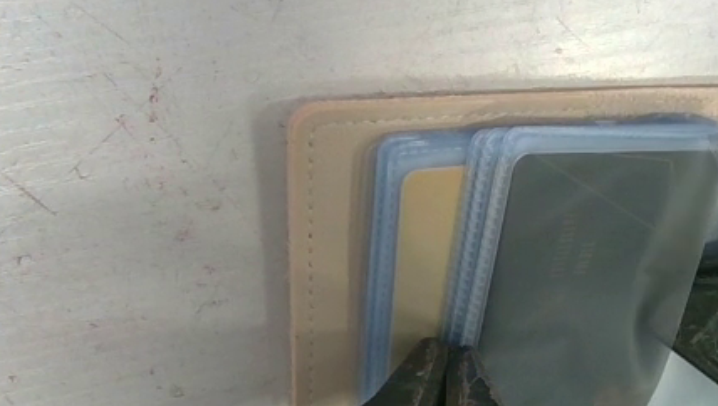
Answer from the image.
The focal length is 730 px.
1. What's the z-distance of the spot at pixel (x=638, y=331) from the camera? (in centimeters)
16.1 cm
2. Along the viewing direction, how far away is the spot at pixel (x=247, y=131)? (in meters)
0.129 m
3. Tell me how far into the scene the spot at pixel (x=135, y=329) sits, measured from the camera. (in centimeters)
13.7 cm
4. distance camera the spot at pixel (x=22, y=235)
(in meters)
0.125 m
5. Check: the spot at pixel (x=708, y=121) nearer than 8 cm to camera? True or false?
False
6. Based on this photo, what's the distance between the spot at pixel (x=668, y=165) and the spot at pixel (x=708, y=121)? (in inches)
0.8 in
